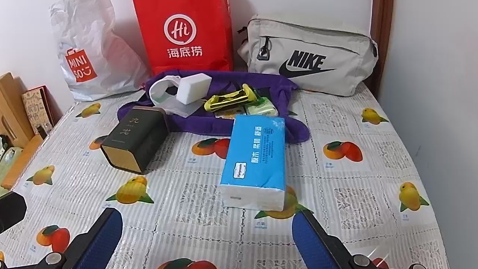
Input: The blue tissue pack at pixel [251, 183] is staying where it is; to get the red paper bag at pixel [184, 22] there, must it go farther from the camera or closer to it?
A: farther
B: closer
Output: B
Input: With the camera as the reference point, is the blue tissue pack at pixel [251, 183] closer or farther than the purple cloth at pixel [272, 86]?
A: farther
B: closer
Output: B
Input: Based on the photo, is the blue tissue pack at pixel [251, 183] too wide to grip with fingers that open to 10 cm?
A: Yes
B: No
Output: B
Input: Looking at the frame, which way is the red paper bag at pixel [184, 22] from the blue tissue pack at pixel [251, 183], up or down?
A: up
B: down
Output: A
